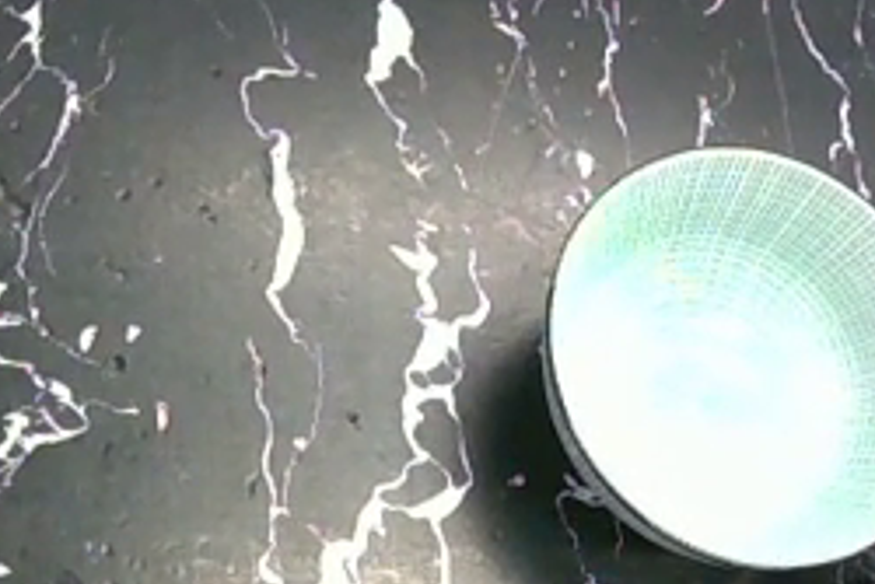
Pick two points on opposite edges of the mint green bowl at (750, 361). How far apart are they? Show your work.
Physical size: about 10.9 cm
Edges: (750, 152), (750, 564)
Size in pixels = 564 - 152 = 412 px
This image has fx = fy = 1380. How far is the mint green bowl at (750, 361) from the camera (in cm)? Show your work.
Depth = focal length * physical size / size in pixels = 1380 * 10.9 / 412 = 36.5 cm
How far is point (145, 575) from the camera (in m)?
0.351
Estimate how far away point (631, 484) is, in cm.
35.9
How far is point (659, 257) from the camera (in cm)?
36.9
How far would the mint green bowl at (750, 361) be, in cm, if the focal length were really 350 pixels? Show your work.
Depth = focal length * physical size / size in pixels = 350 * 10.9 / 412 = 9.3 cm
